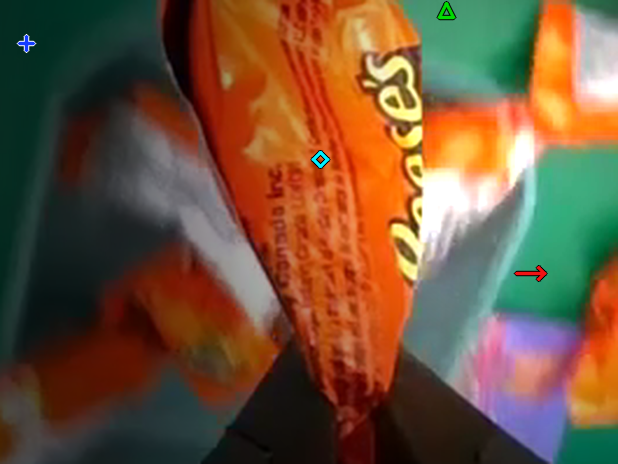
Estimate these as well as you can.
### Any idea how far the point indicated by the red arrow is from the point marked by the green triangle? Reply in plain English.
The straight-line distance between the point indicated by the red arrow and the point marked by the green triangle is 3.9 inches.

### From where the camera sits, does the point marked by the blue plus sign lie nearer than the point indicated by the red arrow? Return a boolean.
True

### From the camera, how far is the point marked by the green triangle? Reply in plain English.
In camera coordinates, the point marked by the green triangle has a depth of 8.2 inches.

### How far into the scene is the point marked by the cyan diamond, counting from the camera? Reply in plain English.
The point marked by the cyan diamond lies at roughly 3.1 inches from the camera.

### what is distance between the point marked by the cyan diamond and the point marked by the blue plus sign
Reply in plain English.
The 3D distance between the point marked by the cyan diamond and the point marked by the blue plus sign comes to 5.2 inches.

